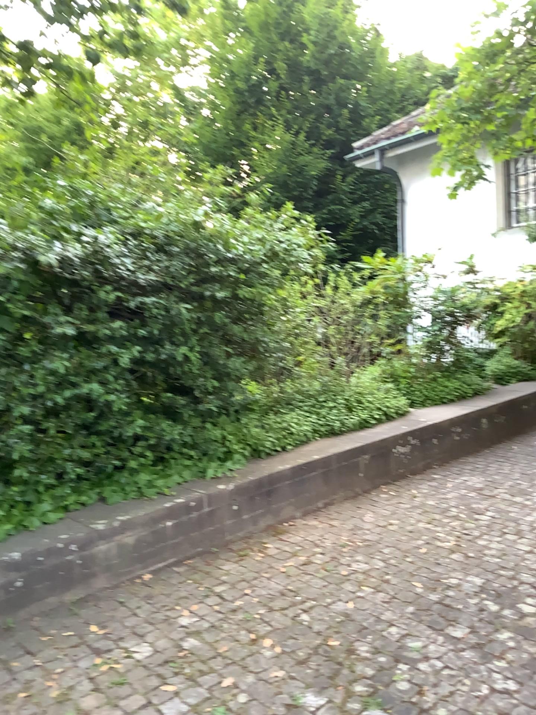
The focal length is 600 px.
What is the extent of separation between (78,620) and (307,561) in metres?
1.30

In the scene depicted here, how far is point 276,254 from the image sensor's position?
13.2ft

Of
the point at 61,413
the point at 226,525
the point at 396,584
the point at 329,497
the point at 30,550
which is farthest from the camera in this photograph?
the point at 329,497

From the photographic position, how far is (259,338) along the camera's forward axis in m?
4.19

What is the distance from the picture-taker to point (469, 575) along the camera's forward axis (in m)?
3.24

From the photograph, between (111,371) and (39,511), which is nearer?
(39,511)

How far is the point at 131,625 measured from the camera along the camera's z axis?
9.18 feet

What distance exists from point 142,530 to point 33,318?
134 centimetres

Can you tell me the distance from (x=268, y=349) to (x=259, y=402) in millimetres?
412

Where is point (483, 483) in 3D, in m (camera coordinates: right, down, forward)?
(1.72, 1.02, 4.77)

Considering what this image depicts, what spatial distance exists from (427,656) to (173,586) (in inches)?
53.7

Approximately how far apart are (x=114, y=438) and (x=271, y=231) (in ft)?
5.40

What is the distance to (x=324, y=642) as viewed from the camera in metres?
2.63

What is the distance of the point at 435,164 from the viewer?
14.9 feet

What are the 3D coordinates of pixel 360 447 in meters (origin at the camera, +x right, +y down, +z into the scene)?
(0.71, 0.72, 4.66)

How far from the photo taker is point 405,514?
4211mm

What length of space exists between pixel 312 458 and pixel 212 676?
6.87 feet

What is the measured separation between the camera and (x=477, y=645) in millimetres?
2584

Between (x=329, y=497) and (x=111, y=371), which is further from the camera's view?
(x=329, y=497)

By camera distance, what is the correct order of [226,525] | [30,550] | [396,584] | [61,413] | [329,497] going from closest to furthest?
[30,550] < [396,584] < [61,413] < [226,525] < [329,497]

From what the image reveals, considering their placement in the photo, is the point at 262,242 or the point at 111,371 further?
the point at 262,242

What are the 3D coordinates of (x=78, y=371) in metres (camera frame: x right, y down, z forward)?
(-1.11, 0.09, 3.45)

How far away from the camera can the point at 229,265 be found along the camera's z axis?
3.86m
